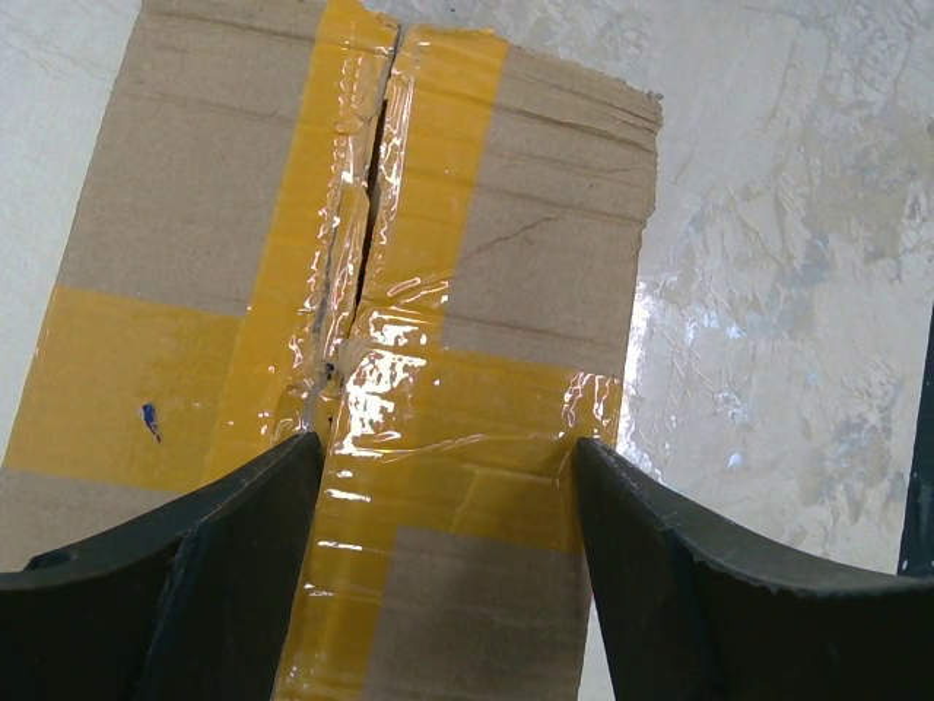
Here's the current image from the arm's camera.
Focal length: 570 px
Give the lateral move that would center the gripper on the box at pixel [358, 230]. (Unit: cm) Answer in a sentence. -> I'd say 2.4 cm left.
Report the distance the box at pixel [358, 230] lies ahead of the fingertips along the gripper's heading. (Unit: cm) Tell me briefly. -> Looks like 4.8 cm.
